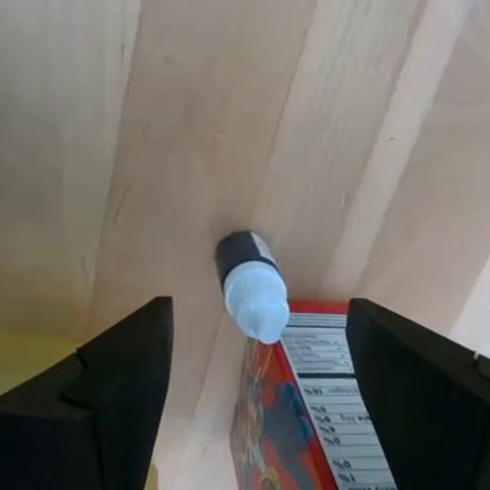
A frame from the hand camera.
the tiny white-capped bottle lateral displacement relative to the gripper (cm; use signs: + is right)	-0.3
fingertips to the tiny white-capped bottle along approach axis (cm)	1.5
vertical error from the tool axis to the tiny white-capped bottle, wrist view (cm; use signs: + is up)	+0.3
